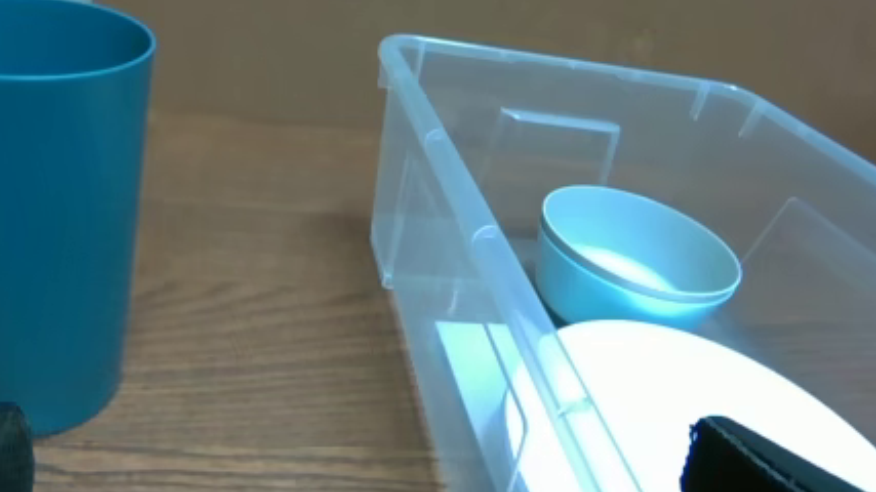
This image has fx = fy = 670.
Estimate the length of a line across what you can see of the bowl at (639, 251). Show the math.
Actual span ≈ 11.8 cm
Opposite edges: (538, 251), (739, 261)
Apparent span = √((739 - 538)² + (261 - 251)²) = 201 px
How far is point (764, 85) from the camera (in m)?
0.666
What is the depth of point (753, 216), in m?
0.472
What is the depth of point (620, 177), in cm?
49.3
